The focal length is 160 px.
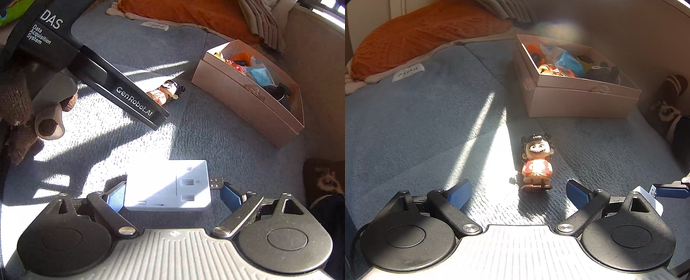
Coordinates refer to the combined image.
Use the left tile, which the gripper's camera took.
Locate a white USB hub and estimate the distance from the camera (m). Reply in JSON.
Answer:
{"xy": [168, 189], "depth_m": 0.122}

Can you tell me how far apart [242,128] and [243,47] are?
0.235 metres

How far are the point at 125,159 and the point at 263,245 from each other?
6.31 inches

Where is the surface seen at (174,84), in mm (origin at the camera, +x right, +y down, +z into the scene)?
(0, -89, 226)

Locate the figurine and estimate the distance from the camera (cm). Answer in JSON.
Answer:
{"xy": [166, 91], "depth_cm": 22.2}

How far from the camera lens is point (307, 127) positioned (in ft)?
1.032

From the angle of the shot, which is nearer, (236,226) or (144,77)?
(236,226)

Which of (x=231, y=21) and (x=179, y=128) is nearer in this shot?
(x=179, y=128)

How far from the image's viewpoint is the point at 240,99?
9.26 inches

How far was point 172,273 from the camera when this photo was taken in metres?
0.036

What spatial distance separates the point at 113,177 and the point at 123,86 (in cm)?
10.5

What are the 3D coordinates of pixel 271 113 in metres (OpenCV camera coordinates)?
(0.148, -0.049, 0.215)

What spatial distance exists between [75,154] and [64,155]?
15mm

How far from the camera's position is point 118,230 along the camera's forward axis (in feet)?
0.185

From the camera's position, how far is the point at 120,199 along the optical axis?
11.3 centimetres

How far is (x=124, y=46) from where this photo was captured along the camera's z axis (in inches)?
11.90

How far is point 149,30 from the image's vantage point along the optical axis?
389mm

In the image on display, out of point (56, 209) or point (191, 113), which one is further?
point (191, 113)

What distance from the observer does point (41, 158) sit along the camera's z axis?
0.475ft

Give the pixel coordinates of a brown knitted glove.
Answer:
[13, 101]
